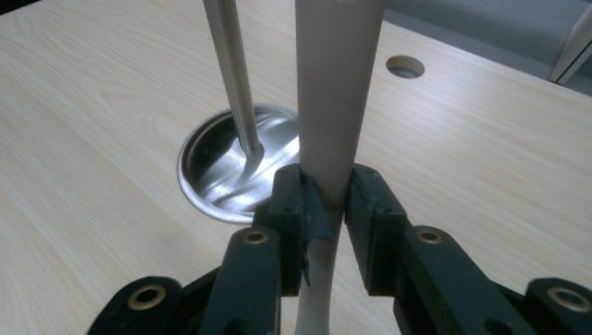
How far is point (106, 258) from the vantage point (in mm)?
248

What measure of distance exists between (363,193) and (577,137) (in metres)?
0.377

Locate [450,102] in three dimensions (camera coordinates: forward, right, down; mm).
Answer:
(357, 183, -76)

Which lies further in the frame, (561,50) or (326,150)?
(561,50)

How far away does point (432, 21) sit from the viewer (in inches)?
66.10

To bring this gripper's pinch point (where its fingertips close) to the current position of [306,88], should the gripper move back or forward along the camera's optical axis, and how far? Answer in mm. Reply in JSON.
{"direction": "back", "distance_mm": 38}

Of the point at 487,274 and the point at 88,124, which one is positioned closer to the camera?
the point at 487,274

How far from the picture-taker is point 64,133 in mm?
326

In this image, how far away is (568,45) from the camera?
1.441 meters

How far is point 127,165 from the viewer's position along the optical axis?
0.302 m

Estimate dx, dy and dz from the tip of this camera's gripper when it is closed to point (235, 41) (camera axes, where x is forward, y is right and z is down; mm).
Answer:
(91, -49, -91)

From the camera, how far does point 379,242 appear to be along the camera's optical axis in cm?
7.6

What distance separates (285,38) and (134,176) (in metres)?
0.274

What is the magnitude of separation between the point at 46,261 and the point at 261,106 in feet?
0.789

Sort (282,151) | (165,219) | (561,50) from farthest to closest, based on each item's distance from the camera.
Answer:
(561,50)
(282,151)
(165,219)

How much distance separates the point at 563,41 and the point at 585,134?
1.759m

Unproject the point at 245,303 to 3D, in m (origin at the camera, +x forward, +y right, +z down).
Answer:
(0.052, -0.009, 0.023)

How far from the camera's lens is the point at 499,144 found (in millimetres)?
320

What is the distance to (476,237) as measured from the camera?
0.854 ft

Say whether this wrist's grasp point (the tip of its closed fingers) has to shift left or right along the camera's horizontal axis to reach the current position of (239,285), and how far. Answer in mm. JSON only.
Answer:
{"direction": "left", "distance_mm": 19}

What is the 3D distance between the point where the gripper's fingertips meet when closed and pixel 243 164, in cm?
19.3

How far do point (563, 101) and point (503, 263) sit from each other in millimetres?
242

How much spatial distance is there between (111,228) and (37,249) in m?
0.059

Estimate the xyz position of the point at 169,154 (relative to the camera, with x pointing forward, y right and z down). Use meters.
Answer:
(0.311, -0.129, -0.013)

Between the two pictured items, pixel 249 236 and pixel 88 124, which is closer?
pixel 249 236

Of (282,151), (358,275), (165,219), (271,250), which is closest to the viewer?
(271,250)

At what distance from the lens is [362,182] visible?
8.9 centimetres
